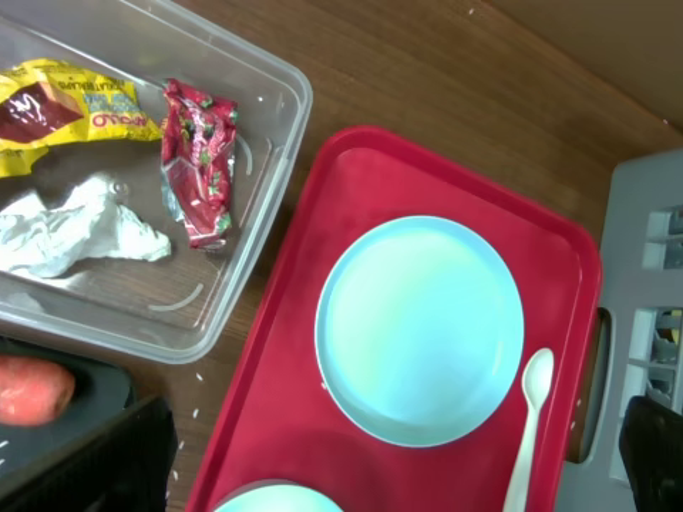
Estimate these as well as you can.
[request] Which edge of the photo, left or right, is the white tissue wad nearer to?
[reply] left
[request] If this photo were rotated a full 360 degrees, would the yellow wrapper @ (36, 105) end up to the left or right of the red wrapper @ (199, 128)?
[reply] left
[request] Starting your eye at the yellow wrapper @ (36, 105) in the image and moving it to the red wrapper @ (199, 128), does your gaze move right or left?
[reply] right
